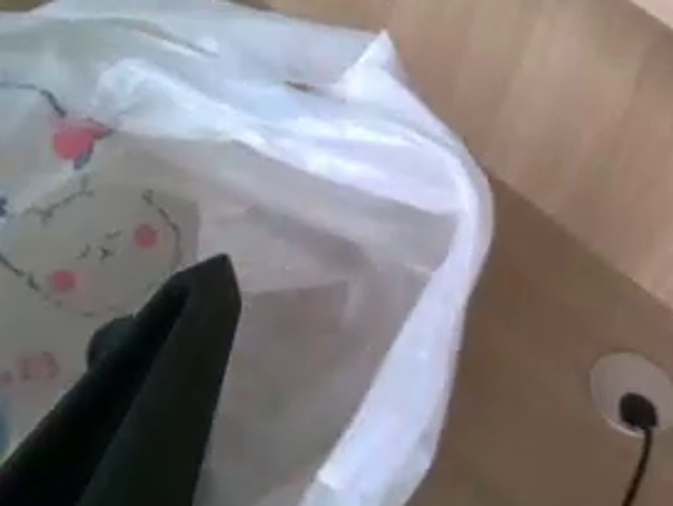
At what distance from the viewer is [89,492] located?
0.265ft

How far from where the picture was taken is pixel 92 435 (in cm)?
9.0

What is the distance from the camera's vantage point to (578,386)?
0.43 meters

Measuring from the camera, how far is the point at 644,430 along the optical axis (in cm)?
41.6

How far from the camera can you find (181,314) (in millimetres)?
107

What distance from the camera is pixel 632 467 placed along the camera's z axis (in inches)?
15.80

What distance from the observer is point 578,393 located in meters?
0.43

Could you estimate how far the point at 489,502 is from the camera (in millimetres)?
378
